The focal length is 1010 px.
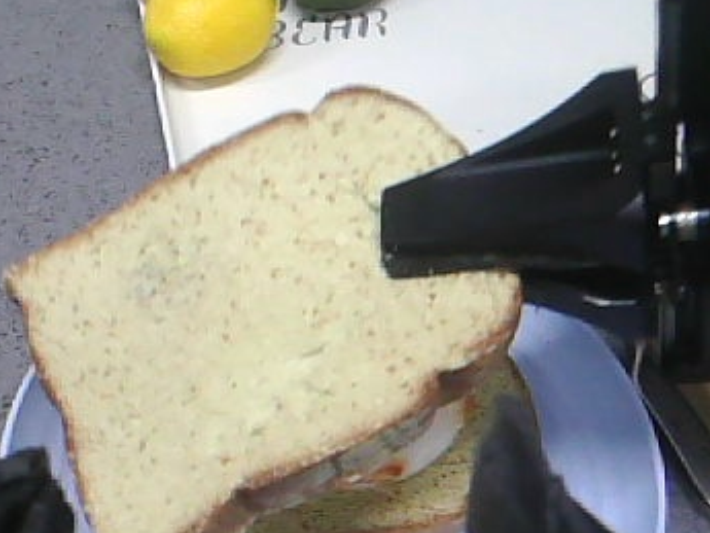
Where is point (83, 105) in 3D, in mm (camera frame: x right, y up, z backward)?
(-146, 86, -536)

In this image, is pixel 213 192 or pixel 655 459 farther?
pixel 655 459

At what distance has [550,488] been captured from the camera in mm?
104

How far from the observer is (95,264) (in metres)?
0.29

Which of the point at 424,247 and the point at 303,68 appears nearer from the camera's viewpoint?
the point at 424,247

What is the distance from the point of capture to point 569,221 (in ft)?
0.84

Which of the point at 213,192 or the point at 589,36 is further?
the point at 589,36

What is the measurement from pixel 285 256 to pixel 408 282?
36 mm

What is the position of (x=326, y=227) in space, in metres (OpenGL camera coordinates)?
(-0.008, 0.011, -0.288)

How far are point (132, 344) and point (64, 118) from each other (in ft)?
0.92

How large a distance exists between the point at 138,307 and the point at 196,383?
3.0 centimetres

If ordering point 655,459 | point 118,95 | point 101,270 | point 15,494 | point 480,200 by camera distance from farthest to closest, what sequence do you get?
1. point 118,95
2. point 655,459
3. point 101,270
4. point 480,200
5. point 15,494

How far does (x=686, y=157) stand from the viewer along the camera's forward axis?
0.805 feet

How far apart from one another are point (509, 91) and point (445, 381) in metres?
0.31

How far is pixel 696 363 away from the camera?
27.8 centimetres

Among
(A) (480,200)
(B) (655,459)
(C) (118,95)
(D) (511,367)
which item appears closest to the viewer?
(A) (480,200)

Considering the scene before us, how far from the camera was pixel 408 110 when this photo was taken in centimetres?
30.0

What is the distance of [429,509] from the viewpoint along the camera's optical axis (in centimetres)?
33.6

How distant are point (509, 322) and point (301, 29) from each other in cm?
36.3

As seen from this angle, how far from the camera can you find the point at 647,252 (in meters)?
0.26

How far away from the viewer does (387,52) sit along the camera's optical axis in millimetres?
577

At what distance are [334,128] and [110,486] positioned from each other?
0.12m

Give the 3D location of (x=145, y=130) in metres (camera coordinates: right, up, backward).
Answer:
(-0.109, 0.071, -0.520)
